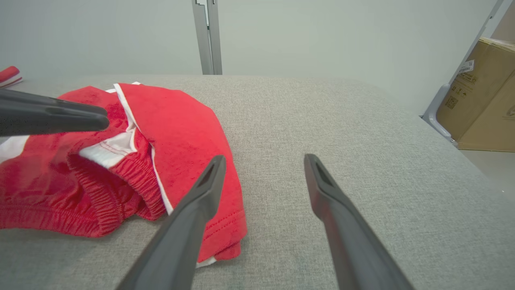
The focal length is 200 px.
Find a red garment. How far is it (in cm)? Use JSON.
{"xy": [81, 180], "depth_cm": 13.0}
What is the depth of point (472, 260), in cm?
15.0
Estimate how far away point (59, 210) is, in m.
0.137
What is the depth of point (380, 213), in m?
0.175
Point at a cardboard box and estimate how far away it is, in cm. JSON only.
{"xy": [476, 110], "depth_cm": 69.0}
